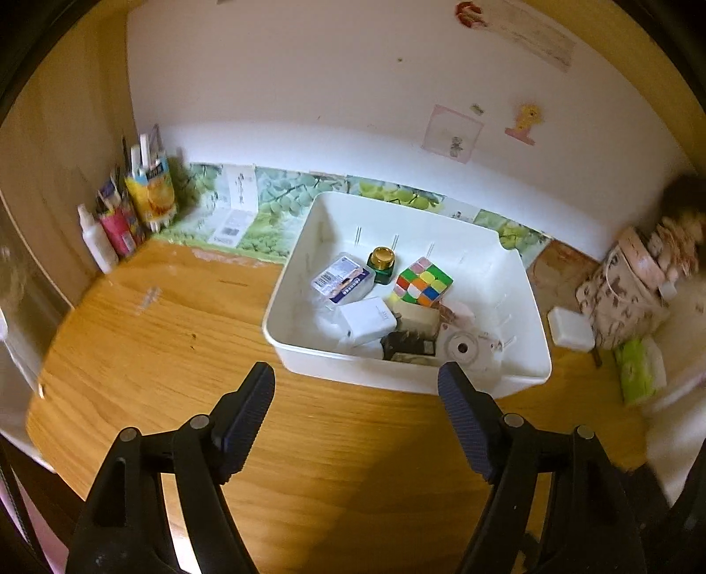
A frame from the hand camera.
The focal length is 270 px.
- For a 12 centimeters opening, is the colourful puzzle cube near [422, 281] narrow enough? Write 1 for yes and 0 for no.
- 1
- What's the z-distance of the white plastic bin near [489, 276] from the camera in centimetres?
- 42.0 centimeters
